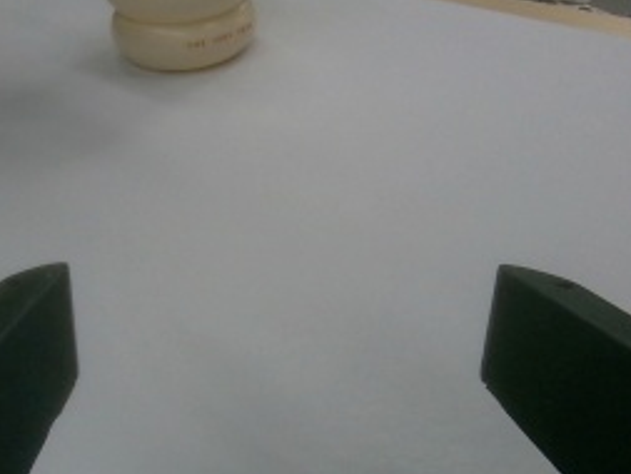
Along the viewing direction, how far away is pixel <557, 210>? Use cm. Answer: That's 27.2 cm.
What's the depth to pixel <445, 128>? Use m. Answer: 0.322 m or so.
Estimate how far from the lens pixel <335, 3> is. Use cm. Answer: Close to 45.7 cm.
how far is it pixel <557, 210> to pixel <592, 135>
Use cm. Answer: Roughly 7.3 cm.
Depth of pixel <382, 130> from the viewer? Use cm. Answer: Looks like 31.9 cm.
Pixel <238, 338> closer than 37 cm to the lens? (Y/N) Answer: Y
